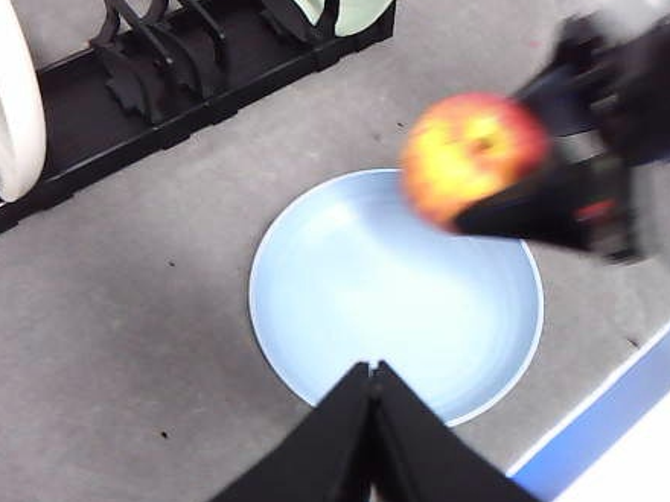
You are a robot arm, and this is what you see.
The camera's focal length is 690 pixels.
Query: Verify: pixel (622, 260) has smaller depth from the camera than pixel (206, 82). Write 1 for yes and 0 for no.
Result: 1
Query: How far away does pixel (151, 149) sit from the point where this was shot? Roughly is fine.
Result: 54 centimetres
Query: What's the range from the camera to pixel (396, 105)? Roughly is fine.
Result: 58 centimetres
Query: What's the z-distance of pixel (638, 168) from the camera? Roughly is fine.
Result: 29 centimetres
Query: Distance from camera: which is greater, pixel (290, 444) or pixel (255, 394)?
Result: pixel (255, 394)
